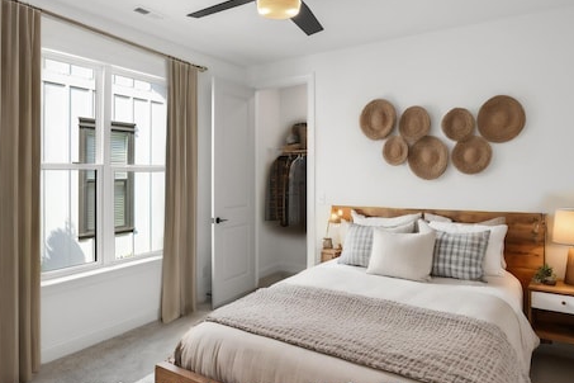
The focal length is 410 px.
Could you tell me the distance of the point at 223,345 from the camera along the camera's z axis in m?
2.03

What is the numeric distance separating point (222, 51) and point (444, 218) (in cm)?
270

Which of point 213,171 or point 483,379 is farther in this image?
point 213,171

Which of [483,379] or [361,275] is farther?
[361,275]

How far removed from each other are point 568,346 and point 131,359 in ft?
10.9

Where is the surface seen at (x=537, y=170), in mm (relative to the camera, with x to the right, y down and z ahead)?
(1972, -167, 3364)

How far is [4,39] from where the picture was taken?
8.37 feet

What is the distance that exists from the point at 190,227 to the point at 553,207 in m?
3.10

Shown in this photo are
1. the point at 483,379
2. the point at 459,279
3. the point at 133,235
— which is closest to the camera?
the point at 483,379

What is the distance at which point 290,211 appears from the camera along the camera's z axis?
519 centimetres

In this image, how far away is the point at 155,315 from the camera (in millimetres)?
3776

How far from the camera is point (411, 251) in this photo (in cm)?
302

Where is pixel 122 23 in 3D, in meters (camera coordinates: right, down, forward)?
(-1.39, -1.41, 3.37)

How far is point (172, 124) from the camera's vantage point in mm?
3761

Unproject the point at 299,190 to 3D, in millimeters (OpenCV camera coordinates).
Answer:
(150, -10, 5213)

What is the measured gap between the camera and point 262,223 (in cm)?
550

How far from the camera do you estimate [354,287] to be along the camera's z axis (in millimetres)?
2777

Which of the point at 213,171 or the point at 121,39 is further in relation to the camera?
the point at 213,171

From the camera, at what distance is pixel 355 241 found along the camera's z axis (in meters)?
3.43

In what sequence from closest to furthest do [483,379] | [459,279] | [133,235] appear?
[483,379] → [459,279] → [133,235]

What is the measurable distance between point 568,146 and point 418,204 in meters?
1.20

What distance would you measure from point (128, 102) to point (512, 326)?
10.9 feet

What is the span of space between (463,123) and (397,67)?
0.82m
